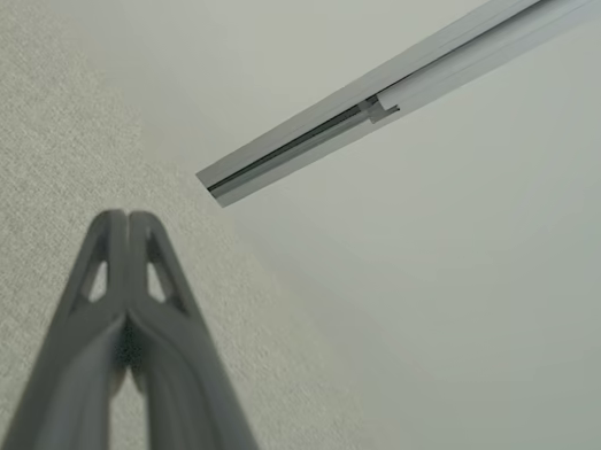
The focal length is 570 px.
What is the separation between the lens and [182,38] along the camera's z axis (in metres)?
0.67

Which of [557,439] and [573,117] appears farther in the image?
[557,439]

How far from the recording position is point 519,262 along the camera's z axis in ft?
2.94

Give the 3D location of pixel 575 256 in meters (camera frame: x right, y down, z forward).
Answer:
(0.362, 0.039, 0.895)

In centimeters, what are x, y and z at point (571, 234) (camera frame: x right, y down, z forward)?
(35.0, 0.9, 87.4)

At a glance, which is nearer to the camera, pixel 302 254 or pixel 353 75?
pixel 353 75

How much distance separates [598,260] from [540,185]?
0.496 ft

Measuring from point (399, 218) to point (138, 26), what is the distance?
17.18 inches

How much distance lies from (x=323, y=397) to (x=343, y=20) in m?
0.44

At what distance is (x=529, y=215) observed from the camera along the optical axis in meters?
0.85

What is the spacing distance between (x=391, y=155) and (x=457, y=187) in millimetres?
101

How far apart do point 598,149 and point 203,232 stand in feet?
1.98

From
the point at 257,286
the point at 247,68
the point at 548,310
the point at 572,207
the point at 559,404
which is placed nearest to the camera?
the point at 257,286

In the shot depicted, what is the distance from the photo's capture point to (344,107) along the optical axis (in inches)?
28.99

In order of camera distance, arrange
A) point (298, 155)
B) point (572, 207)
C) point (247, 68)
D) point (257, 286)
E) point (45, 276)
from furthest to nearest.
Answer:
point (572, 207)
point (298, 155)
point (247, 68)
point (257, 286)
point (45, 276)

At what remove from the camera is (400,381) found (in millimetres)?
1010

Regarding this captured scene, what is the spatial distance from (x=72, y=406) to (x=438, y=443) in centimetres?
111.5

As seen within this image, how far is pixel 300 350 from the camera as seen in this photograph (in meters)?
0.43

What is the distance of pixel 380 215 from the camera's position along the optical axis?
840mm

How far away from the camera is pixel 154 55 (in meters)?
0.68

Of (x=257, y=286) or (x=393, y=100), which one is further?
(x=393, y=100)

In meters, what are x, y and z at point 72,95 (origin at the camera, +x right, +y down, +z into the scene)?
(-0.131, -0.077, 0.313)

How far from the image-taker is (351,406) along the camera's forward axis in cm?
47.9
